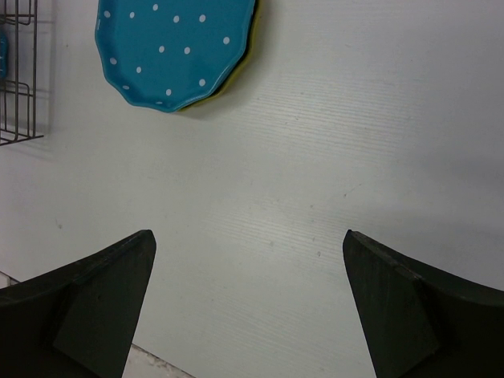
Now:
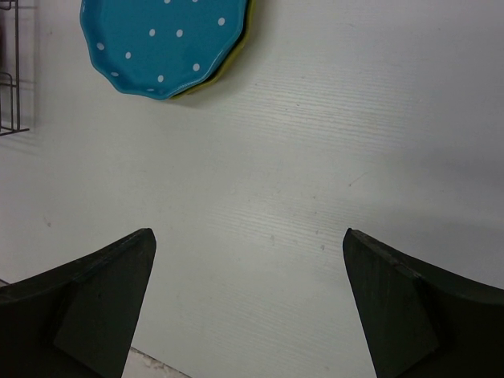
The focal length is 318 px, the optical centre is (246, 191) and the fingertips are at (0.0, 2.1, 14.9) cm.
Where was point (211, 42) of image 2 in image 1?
[216, 59]
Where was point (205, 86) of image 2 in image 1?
[210, 100]
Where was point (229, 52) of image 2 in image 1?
[233, 69]
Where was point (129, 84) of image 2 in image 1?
[139, 97]
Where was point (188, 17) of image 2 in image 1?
[195, 35]
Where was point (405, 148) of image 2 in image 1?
[398, 162]
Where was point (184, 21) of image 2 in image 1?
[191, 39]
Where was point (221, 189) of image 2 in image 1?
[223, 197]
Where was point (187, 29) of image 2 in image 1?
[194, 46]
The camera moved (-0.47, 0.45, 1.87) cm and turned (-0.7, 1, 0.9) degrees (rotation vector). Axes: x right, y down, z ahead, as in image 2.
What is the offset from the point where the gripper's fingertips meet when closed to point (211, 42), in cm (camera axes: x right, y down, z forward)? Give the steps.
Same point in image 1: (216, 59)
Lens distortion: small
With the camera's turn undone = (216, 59) rotated by (0.7, -1, -0.9) degrees = (208, 55)
Parallax in y = 55 - 42 = 13 px
Pixels from centre = 55 - 191 = -136 px
Depth = (focal length * move down - pixels from centre * move ahead) / parallax = (318 * 0.45 - (-136) * 1.87) / 13 = (143.1 - (-254.32)) / 13 = 397.42 / 13 = 30.6 cm
Right of the camera ≈ -3.4 cm
Down from the camera ≈ -14.5 cm
Offset = (right, down, depth) - fingertips = (-3.4, -14.5, 30.6) - (0.0, 2.1, 14.9) = (-3.4, -16.6, 15.7) cm
Would the fingertips close on that exact spot? no
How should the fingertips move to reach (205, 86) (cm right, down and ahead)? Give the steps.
Same point in image 1: (210, 100)
Lens distortion: small
With the camera's turn undone = (210, 100) rotated by (0.7, -1, -0.9) degrees = (203, 96)
Parallax in y = 96 - 86 = 10 px
Pixels from centre = 96 - 191 = -95 px
Depth = (focal length * move down - pixels from centre * move ahead) / parallax = (318 * 0.45 - (-95) * 1.87) / 10 = (143.1 - (-177.65)) / 10 = 320.75 / 10 = 32.1 cm
Right of the camera = (x - centre x) * depth / focal length = (205 - 246) * 32.1 / 318 = -4.1 cm
Down from the camera = (y - centre y) * depth / focal length = (86 - 191) * 32.1 / 318 = -10.6 cm
Offset = (right, down, depth) - fingertips = (-4.1, -10.6, 32.1) - (0.0, 2.1, 14.9) = (-4.1, -12.7, 17.2) cm
Would the fingertips close on that exact spot? no
